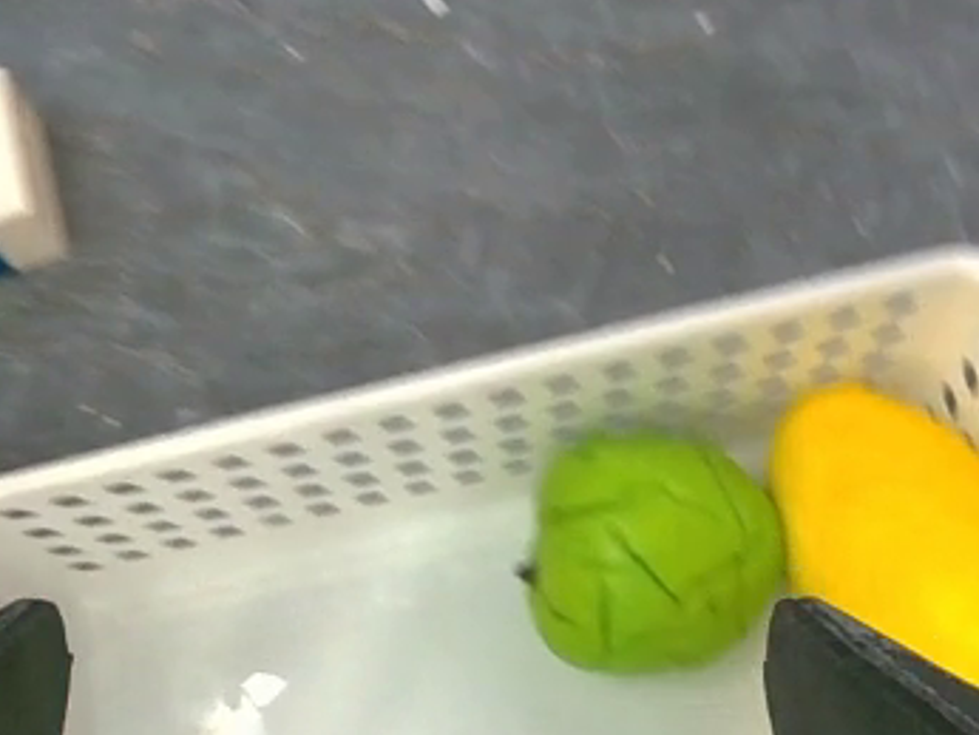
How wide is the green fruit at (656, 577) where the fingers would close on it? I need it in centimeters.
~6.4 cm
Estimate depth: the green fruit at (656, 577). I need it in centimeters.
~30.9 cm
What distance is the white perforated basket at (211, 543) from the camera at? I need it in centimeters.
~37.2 cm
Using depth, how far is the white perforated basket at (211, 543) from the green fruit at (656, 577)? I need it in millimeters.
~139 mm
